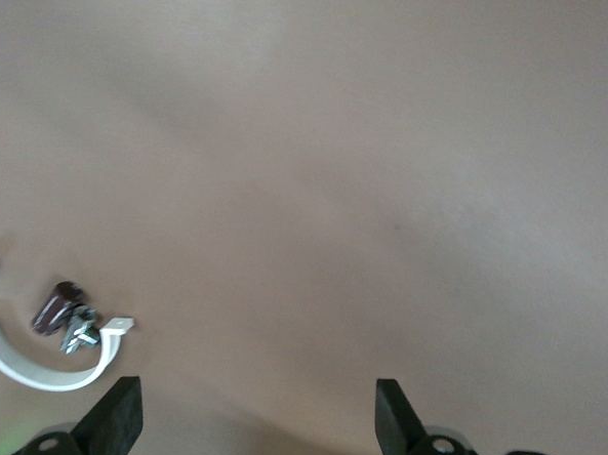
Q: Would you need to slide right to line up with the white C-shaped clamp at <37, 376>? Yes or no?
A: No.
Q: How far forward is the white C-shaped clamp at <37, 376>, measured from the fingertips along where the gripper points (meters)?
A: Roughly 0.301 meters.
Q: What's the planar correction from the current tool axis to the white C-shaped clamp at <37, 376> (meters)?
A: Left by 0.287 meters / down by 0.117 meters.
